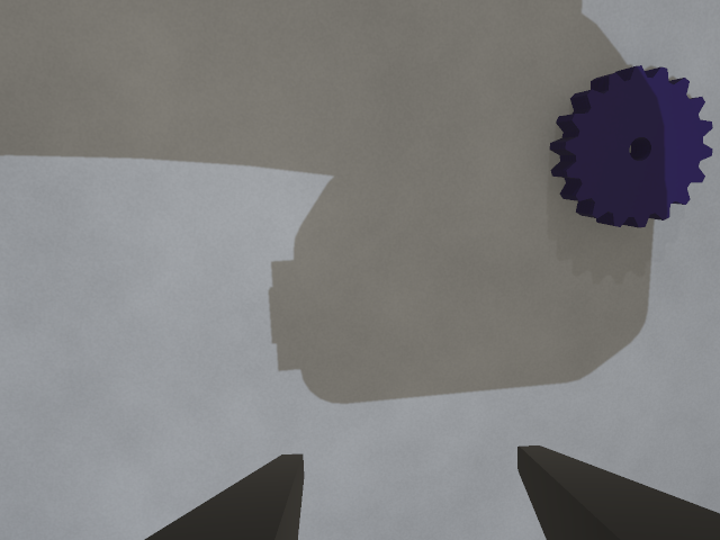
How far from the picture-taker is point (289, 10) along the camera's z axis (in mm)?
138

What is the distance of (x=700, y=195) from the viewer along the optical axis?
6.38 inches

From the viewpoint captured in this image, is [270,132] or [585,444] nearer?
[270,132]

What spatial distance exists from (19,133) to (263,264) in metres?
0.068

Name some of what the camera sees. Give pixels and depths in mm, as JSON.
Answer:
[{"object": "gear", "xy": [653, 150], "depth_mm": 148}]

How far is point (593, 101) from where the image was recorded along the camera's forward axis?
0.470ft

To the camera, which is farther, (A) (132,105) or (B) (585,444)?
(B) (585,444)

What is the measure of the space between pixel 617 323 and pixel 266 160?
0.376 feet

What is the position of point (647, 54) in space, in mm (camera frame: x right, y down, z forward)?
(80, -60, 152)

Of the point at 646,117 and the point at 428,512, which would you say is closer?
the point at 646,117

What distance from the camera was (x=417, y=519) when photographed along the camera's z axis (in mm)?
171

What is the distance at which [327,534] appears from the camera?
0.551 feet

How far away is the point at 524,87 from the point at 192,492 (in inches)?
5.84

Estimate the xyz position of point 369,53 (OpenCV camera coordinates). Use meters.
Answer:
(0.002, -0.056, 0.142)

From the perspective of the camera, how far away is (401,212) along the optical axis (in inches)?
5.96

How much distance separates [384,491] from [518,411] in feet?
0.157

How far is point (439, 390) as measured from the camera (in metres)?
0.163

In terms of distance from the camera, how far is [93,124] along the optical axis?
13.7 cm
